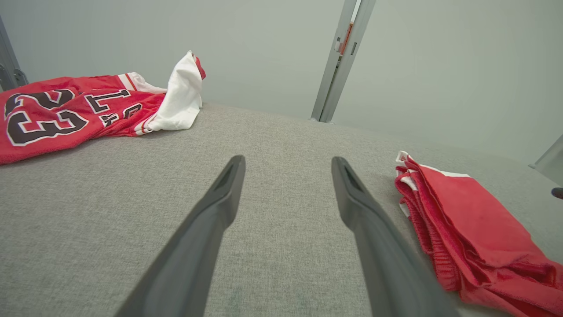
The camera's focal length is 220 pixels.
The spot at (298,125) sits 400 mm from the camera.
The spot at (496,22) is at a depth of 585 mm.
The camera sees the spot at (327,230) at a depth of 213 mm.
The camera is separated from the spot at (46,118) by 237 mm.
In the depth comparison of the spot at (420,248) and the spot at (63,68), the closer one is the spot at (420,248).
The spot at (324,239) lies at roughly 206 mm from the camera.
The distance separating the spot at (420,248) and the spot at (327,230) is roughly 95 mm.
